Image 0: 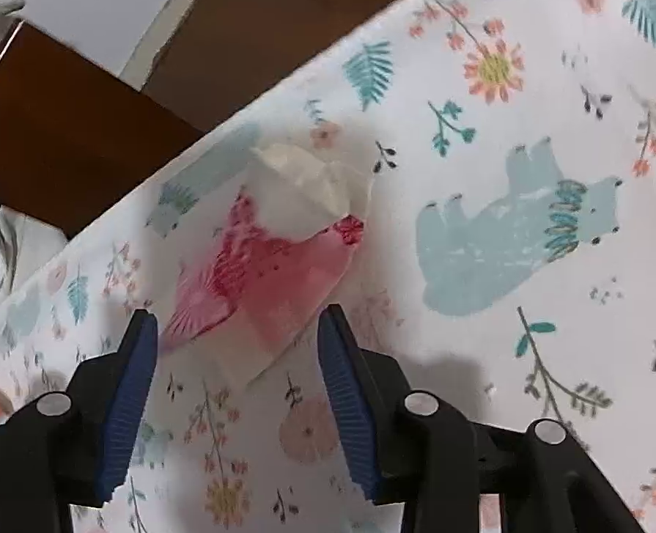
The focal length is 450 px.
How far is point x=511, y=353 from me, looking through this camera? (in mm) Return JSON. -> {"estimate_mm": 116}
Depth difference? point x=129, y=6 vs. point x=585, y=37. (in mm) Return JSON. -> {"estimate_mm": 901}
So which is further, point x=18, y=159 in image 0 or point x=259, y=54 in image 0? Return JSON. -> {"estimate": "point x=259, y=54 in image 0"}
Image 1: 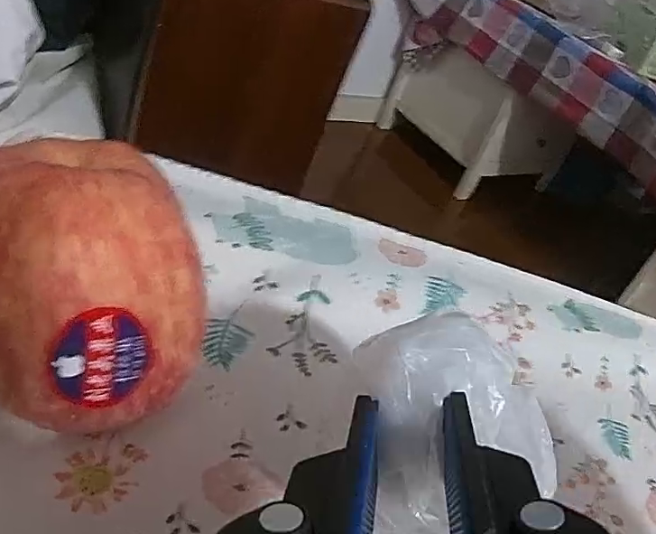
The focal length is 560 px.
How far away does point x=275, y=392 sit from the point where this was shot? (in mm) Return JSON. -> {"estimate_mm": 184}
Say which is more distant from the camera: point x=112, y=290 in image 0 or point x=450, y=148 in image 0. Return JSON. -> {"estimate": "point x=112, y=290 in image 0"}
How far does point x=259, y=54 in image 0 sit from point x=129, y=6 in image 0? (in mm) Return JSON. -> {"estimate_mm": 459}
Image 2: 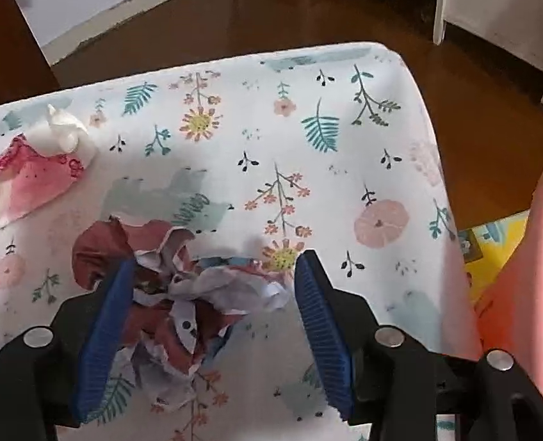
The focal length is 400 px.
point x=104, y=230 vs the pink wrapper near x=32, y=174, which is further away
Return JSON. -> {"estimate": "pink wrapper near x=32, y=174"}
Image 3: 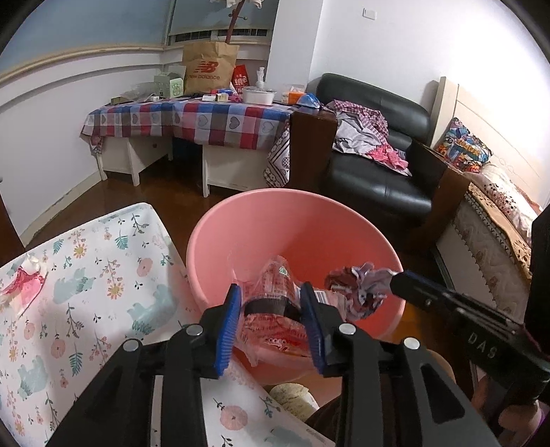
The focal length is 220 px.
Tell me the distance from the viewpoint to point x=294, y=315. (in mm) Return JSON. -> {"estimate_mm": 108}
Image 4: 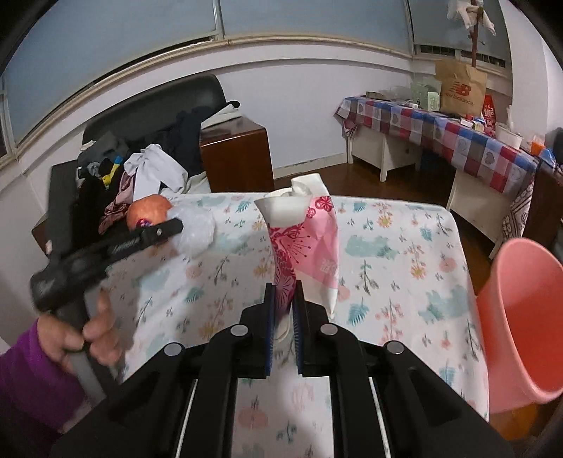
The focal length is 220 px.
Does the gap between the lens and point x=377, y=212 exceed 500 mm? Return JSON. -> {"estimate": false}
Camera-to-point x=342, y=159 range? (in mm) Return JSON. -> {"estimate_mm": 1587}
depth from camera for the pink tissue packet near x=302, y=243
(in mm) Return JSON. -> {"estimate_mm": 129}
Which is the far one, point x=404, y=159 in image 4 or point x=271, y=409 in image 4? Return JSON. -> {"estimate": "point x=404, y=159 in image 4"}
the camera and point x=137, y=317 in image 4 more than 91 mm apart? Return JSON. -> {"estimate": true}
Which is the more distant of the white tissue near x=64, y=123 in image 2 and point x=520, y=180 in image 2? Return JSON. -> {"estimate": "point x=520, y=180 in image 2"}
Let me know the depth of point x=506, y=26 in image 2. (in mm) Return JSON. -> {"estimate_mm": 767}
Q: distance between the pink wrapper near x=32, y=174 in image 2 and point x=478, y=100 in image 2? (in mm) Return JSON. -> {"estimate_mm": 954}
